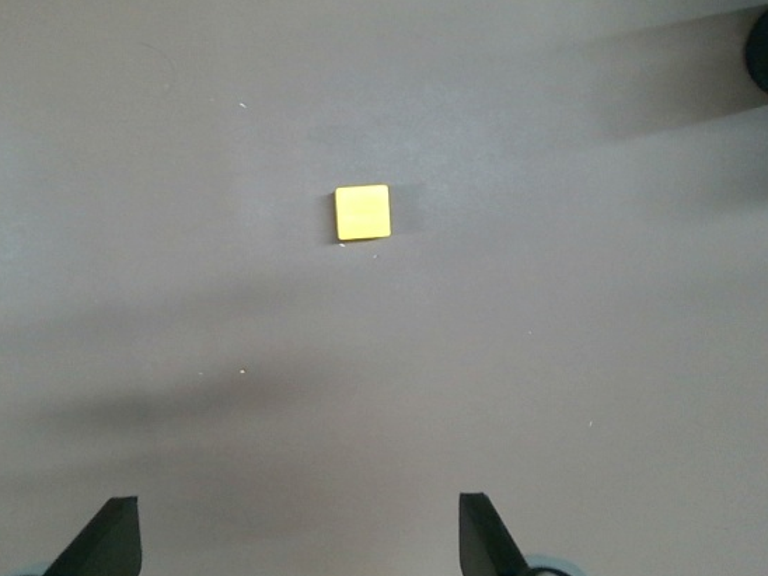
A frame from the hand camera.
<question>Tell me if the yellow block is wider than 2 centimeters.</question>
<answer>yes</answer>
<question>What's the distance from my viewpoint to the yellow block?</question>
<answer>51.8 centimeters</answer>
